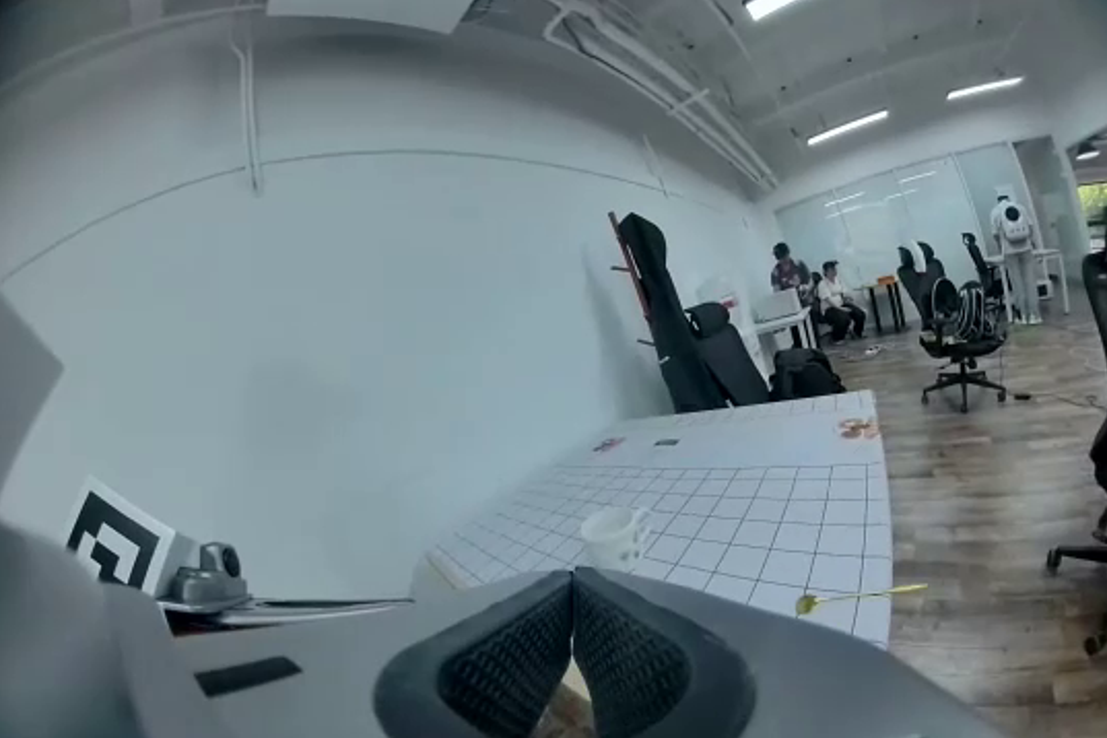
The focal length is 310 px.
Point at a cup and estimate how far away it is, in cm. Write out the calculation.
Pixel: (613, 539)
Opposite edges: (582, 540), (644, 540)
Span in the image = 644 - 582 = 62 px
Actual span: about 10.4 cm
Depth = focal length * actual span / span in the image = 310 * 10.4 / 62 = 52.0 cm
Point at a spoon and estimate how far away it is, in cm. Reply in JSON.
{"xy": [809, 605], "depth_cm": 29.8}
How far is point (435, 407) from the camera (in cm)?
95.3
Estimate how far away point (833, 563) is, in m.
0.33
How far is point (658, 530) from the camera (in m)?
0.58
